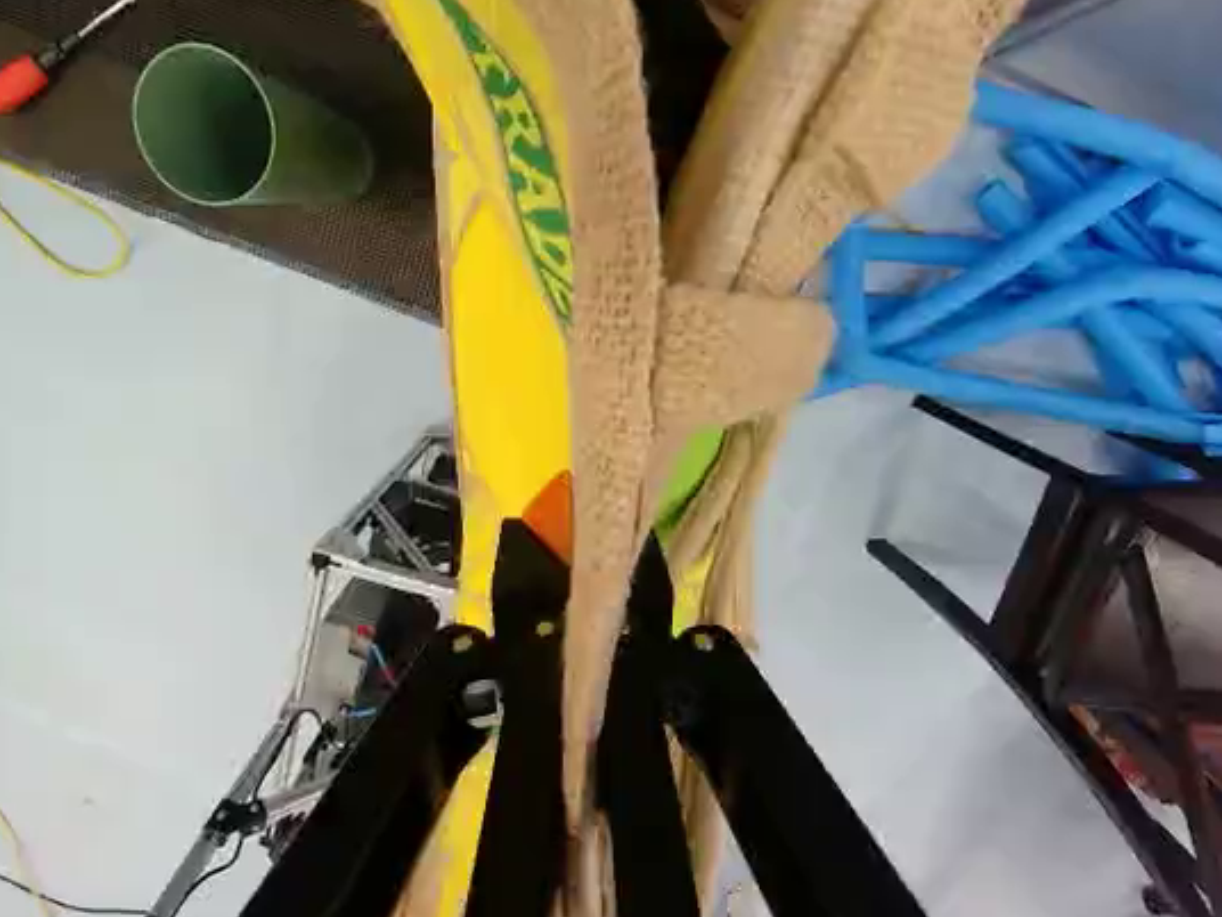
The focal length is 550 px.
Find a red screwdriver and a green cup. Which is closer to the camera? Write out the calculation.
Red screwdriver: at (23, 78), depth ≈ 44.6 cm
Green cup: at (226, 135), depth ≈ 38.3 cm
Comparison: 38.3 < 44.6
Closer to the camera: green cup
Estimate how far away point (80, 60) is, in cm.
45.9
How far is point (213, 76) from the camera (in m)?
0.341
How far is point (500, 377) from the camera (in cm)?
24.1
